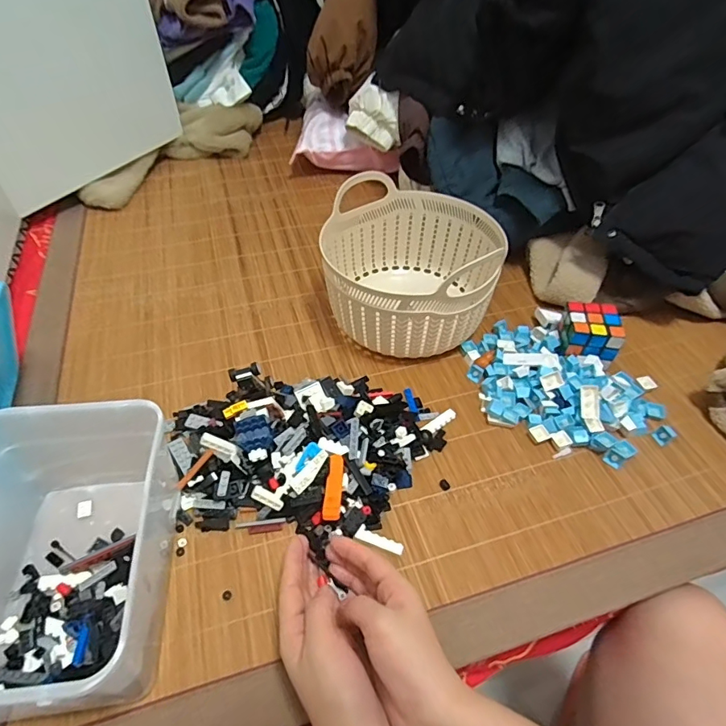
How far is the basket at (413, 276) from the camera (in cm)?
61.9
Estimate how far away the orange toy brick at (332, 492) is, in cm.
45.9
